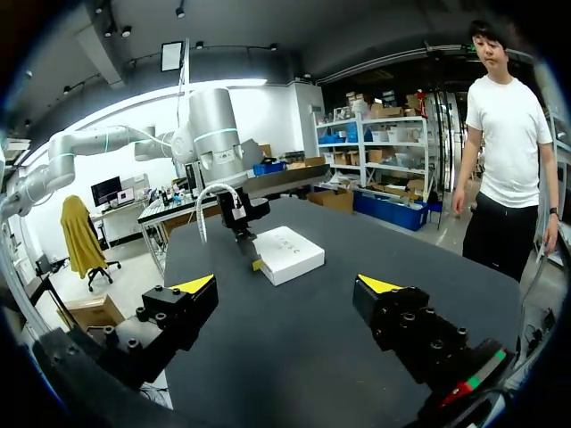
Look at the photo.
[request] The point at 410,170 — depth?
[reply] ~207.8 centimetres
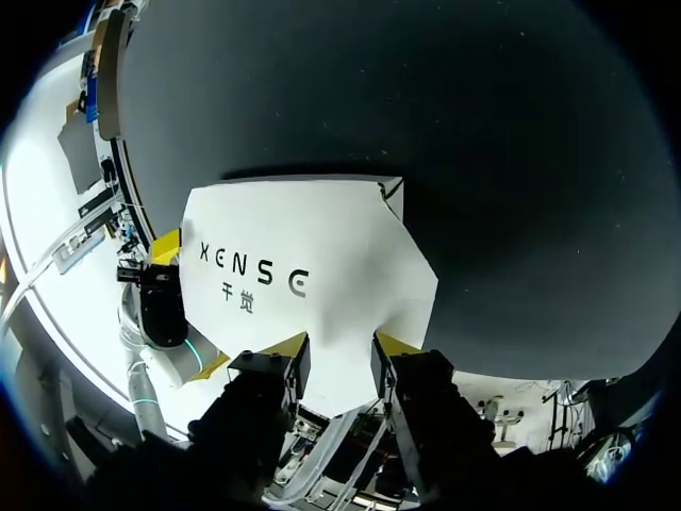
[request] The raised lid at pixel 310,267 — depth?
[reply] ~12.0 centimetres
